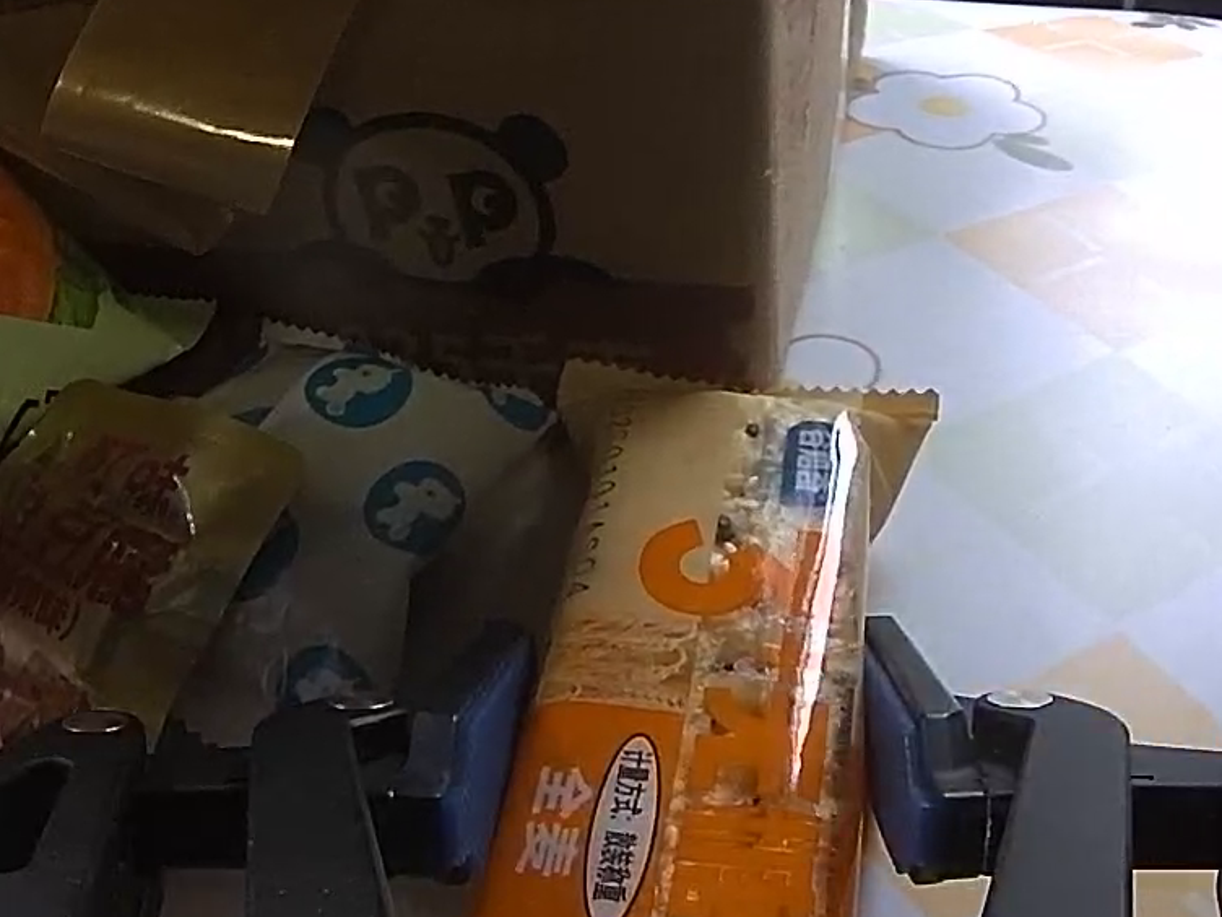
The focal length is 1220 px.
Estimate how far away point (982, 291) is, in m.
0.281
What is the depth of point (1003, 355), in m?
0.259
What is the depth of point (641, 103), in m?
0.192
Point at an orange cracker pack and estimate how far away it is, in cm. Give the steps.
Position in the image: (702, 691)
Endpoints: (539, 679), (861, 692)
Apparent size = sqrt((861 - 539)^2 + (692 - 679)^2) = 322 px
Physical size: about 3.2 cm
Depth = focal length * physical size / apparent size = 1220 * 3.2 / 322 = 12.1 cm
